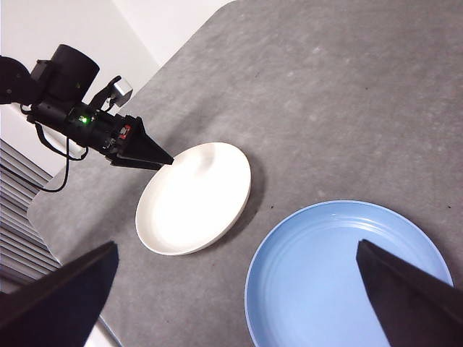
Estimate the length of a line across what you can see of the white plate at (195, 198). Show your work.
True size ~ 19.4 cm
Opposite edges: (147, 246), (241, 151)
Size in pixels = sqrt((241 - 147)**2 + (246 - 151)**2) = 134 px
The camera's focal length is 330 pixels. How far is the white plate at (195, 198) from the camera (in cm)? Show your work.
Depth = focal length * true size / size in pixels = 330 * 19.4 / 134 = 47.8 cm
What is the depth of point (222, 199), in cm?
47.7
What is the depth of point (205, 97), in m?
0.686
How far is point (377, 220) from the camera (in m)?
0.353
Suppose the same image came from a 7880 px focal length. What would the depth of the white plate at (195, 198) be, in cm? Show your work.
Depth = focal length * true size / size in pixels = 7880 * 19.4 / 134 = 1140.8 cm
